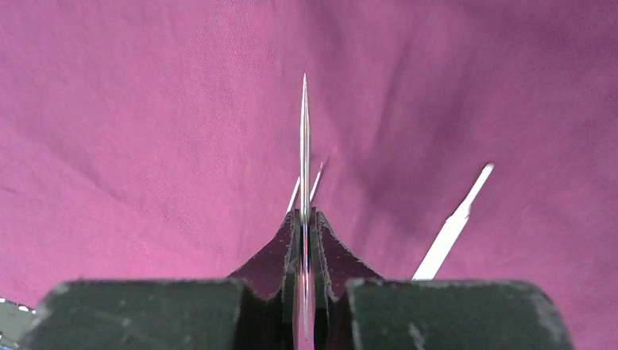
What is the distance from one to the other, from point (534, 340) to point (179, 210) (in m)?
0.202

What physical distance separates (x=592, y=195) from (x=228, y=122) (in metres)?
0.183

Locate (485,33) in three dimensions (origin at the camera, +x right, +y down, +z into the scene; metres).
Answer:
(0.075, -0.060, 0.146)

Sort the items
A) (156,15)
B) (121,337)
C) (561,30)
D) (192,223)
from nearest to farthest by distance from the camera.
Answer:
(121,337), (561,30), (156,15), (192,223)

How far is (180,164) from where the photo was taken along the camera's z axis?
0.637ft

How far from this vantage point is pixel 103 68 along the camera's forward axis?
0.180 meters

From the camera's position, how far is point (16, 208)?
22.7 cm

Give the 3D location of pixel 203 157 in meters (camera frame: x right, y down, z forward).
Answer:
(-0.058, -0.010, 0.190)

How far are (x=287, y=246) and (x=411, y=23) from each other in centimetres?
11.2

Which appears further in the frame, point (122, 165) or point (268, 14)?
point (122, 165)

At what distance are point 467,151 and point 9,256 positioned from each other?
12.25 inches

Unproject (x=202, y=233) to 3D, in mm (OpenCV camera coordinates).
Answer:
(-65, 36, 210)

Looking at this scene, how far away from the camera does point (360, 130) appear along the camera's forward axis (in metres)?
0.171

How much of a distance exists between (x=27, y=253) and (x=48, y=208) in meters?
0.049

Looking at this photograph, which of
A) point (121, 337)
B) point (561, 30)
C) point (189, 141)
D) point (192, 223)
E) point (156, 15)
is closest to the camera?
point (121, 337)

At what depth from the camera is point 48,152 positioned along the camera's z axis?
0.674 ft

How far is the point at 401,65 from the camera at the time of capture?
15.6 cm

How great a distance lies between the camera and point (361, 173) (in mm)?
179

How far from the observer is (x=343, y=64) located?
0.160 metres

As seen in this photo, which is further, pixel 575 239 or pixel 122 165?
pixel 122 165

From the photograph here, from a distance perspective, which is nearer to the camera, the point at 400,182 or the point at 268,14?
the point at 268,14

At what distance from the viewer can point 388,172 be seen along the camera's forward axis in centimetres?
17.6

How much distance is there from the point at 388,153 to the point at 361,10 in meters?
0.067
